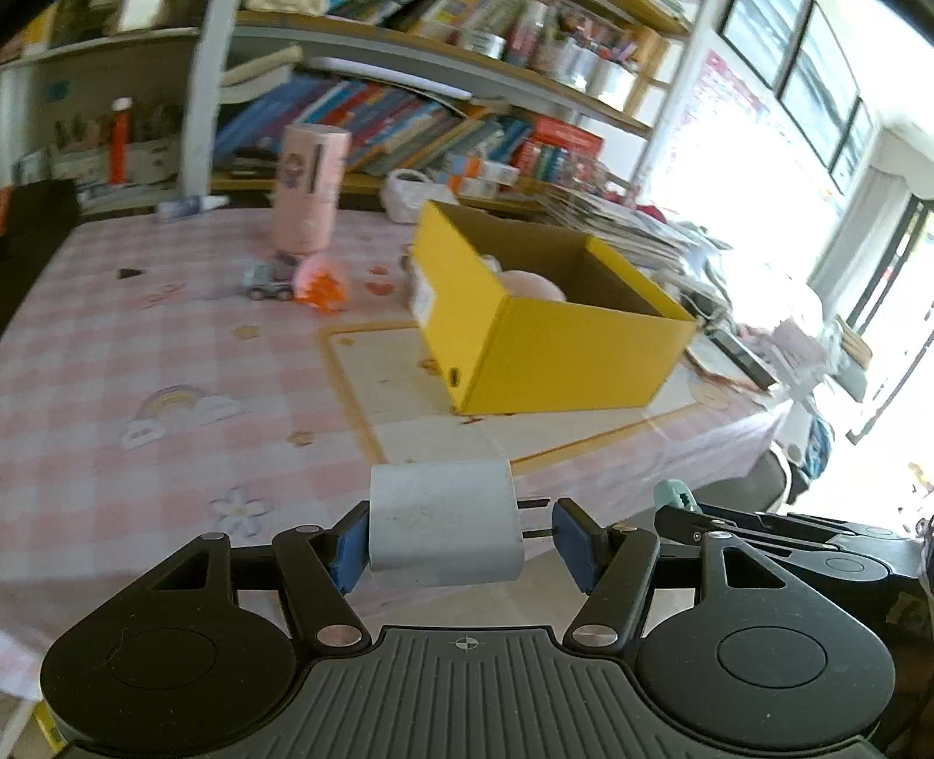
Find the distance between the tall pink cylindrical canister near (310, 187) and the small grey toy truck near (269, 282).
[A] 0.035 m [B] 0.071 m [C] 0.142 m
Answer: C
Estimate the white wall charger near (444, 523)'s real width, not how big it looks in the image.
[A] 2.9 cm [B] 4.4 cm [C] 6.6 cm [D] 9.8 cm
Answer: B
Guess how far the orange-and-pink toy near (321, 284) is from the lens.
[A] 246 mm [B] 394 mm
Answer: B
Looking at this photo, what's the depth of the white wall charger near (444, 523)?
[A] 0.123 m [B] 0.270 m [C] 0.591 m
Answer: A
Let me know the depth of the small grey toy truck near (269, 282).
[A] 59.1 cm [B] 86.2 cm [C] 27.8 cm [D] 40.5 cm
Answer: D
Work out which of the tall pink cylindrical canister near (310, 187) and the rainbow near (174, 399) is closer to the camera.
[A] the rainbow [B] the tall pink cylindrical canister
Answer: A
